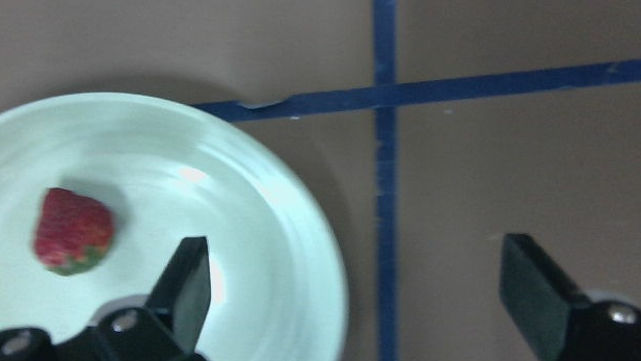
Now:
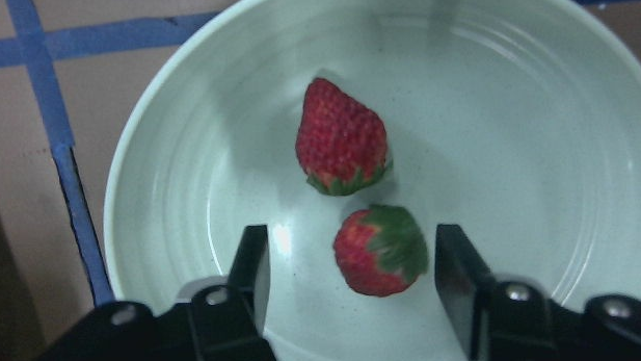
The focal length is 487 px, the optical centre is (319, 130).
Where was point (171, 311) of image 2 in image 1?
on the gripper
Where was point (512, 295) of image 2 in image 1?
on the gripper
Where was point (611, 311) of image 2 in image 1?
on the gripper
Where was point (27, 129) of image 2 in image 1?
out of view
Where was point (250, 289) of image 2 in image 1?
on the gripper
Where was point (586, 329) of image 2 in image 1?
on the gripper
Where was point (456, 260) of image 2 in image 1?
on the gripper
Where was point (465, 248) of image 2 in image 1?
on the gripper
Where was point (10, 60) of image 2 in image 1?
out of view
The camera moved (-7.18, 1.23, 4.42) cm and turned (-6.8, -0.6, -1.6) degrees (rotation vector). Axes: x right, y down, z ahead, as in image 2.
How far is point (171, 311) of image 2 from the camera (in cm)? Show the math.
In image 1: it moves with the camera, so can't triangulate
Depth by eye: about 10.4 cm
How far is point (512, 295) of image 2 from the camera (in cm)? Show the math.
In image 1: it moves with the camera, so can't triangulate
Depth by eye: about 10.7 cm
